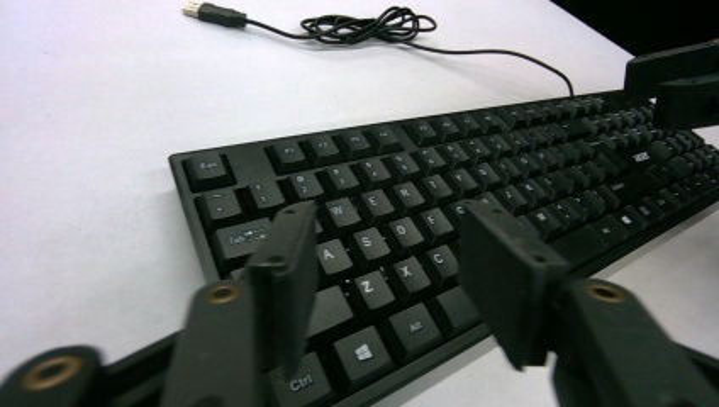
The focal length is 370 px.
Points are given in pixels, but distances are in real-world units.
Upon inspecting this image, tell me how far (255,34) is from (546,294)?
0.286 meters

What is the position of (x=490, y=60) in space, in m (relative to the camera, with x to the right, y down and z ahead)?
(0.132, -0.144, 0.368)

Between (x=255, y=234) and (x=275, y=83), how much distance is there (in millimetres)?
141

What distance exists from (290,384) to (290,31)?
0.276 meters

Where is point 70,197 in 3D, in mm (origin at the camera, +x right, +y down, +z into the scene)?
(-126, -3, 159)

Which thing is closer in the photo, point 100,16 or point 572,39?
point 100,16

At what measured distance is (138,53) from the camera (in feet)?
0.769

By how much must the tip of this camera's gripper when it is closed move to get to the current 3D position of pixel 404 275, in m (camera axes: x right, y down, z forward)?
(0.009, 0.023, 0.041)

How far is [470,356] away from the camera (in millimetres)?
159

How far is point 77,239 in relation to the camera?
0.148 metres

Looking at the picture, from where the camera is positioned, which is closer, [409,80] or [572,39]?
[409,80]

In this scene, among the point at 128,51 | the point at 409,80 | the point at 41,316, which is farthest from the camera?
the point at 409,80

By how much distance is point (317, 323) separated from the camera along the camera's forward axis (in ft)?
0.435

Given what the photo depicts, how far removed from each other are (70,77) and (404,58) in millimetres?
240

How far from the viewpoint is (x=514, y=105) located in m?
0.278

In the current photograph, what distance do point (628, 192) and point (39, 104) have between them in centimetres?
34.7

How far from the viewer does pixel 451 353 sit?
0.143 metres

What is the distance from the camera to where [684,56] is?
203 millimetres

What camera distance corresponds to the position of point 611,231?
0.211 metres

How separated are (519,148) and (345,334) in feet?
0.560

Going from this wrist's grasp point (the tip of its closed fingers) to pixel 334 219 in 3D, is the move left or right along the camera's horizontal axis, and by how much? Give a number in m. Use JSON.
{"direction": "left", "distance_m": 0.020}

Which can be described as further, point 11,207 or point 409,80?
point 409,80

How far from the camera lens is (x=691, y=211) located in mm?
256

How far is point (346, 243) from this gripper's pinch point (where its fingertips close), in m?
0.051

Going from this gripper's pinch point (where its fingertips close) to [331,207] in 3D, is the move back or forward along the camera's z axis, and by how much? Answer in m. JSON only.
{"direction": "forward", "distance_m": 0.051}

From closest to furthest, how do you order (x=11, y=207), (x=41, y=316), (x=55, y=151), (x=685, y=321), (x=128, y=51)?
(x=41, y=316) < (x=11, y=207) < (x=55, y=151) < (x=685, y=321) < (x=128, y=51)

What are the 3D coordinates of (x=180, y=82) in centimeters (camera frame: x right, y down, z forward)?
(-11.1, -7.5, 22.7)
